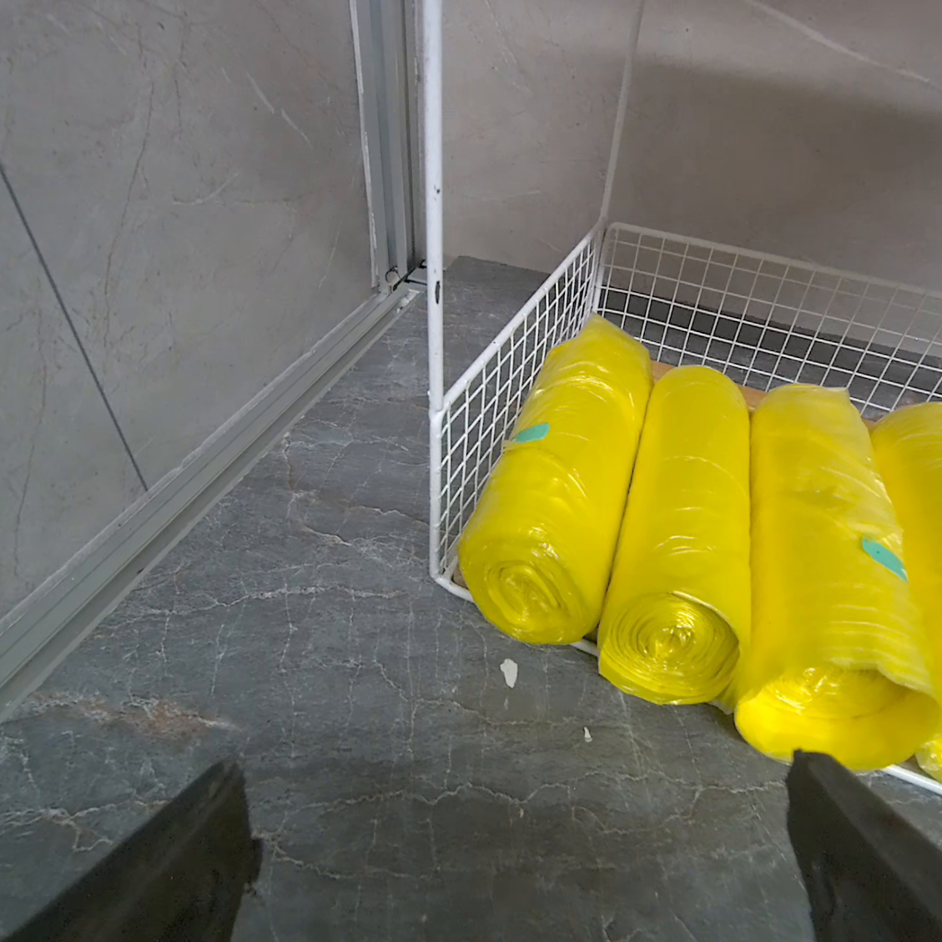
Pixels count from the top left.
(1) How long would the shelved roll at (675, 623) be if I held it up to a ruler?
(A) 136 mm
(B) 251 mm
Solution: (A)
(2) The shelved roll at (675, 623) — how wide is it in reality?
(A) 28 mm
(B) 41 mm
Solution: (B)
